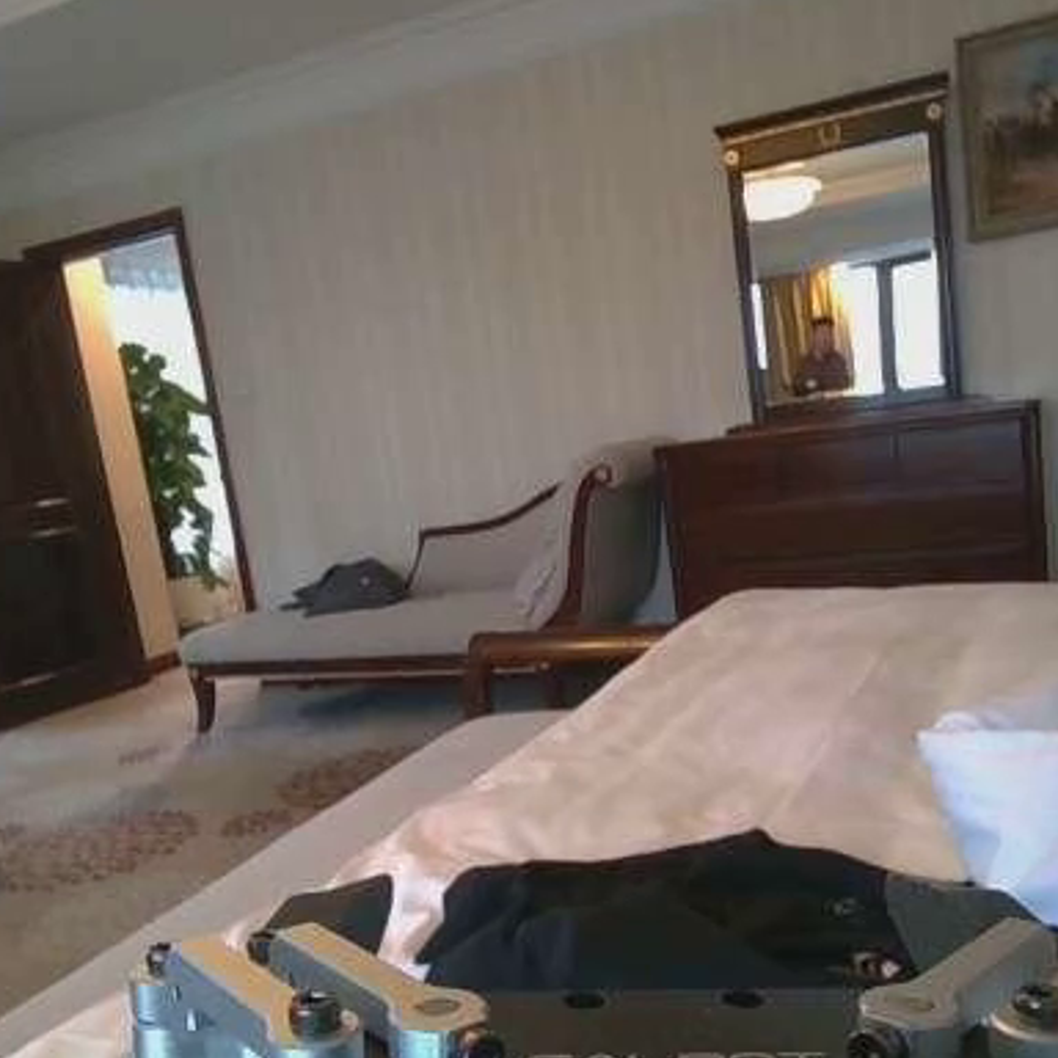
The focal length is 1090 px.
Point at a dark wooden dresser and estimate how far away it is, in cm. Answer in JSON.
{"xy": [924, 494], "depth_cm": 307.7}
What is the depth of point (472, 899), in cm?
71.7
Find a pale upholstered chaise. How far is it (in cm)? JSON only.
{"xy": [563, 563], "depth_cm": 329.1}
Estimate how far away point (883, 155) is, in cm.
327.7
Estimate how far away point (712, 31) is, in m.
3.392
